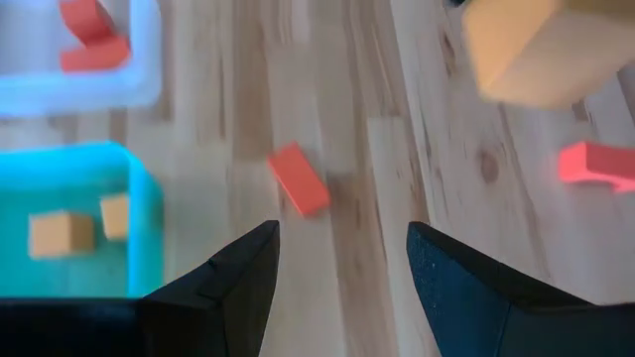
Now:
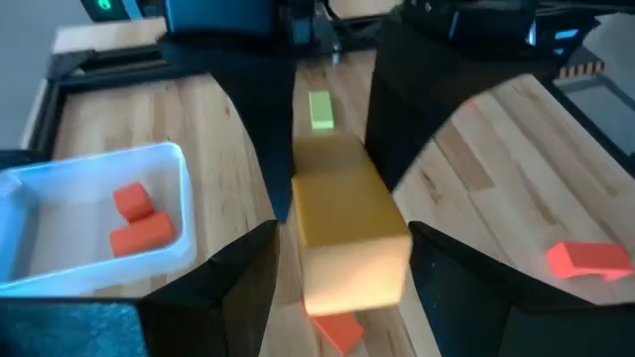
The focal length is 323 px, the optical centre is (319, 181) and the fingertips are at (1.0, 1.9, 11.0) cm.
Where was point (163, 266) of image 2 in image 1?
[124, 97]
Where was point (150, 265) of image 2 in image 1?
[110, 93]
